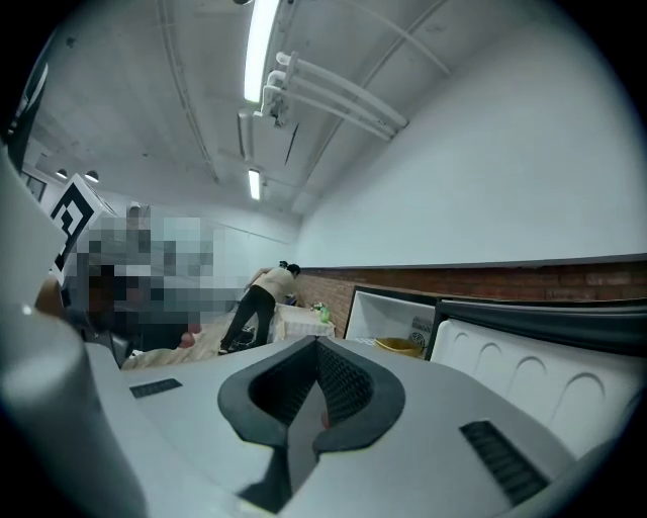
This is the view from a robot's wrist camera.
range to point 424,207: 0.85 meters
container pixel: 399,346
